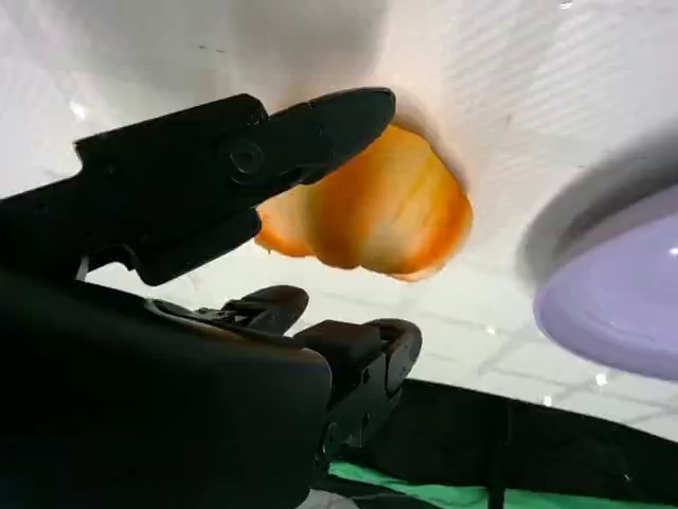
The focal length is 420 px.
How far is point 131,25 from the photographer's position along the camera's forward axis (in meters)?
0.148

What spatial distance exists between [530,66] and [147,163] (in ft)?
0.387

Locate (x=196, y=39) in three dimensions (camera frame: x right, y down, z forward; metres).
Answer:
(-0.051, -0.078, 0.147)

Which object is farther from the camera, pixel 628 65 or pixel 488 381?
pixel 488 381

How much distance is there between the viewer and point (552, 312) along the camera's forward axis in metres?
0.226

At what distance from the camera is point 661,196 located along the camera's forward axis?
0.147 meters

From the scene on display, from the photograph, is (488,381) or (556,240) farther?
(488,381)

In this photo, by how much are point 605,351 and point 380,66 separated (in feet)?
0.706

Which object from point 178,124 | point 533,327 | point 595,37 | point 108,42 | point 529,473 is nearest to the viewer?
point 178,124

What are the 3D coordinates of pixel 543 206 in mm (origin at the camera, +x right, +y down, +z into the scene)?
(89, -23, 180)

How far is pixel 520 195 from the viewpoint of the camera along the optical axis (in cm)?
17.8

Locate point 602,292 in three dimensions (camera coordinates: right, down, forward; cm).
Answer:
(13.9, 1.8, 21.7)

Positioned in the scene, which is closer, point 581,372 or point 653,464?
point 581,372

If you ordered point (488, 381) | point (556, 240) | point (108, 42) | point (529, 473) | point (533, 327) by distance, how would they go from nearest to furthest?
point (108, 42) → point (556, 240) → point (533, 327) → point (488, 381) → point (529, 473)

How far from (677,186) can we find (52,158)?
0.295 m

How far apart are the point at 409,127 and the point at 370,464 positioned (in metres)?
0.688

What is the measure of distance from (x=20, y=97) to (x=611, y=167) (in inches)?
10.19

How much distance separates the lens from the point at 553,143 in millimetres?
151

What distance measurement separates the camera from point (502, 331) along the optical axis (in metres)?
0.301

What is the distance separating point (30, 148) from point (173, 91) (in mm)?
118

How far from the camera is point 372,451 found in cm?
72.3

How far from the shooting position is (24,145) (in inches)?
8.89

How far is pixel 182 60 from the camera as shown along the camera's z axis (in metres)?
0.156
